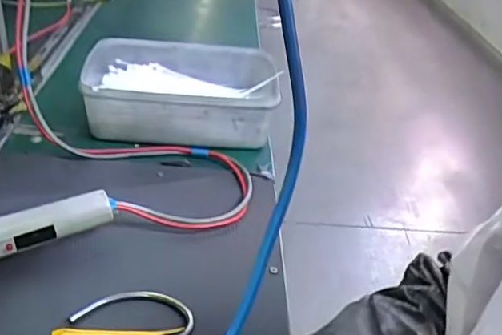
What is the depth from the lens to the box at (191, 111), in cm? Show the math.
Edge pixels: (79, 86), (280, 100)
Real span across the view ~ 24.6 cm
Span in pixels = sqrt((280 - 79)**2 + (100 - 86)**2) = 201 px
Focal length ~ 540 px
Distance = focal length * real span / span in pixels = 540 * 24.6 / 201 = 66.1 cm
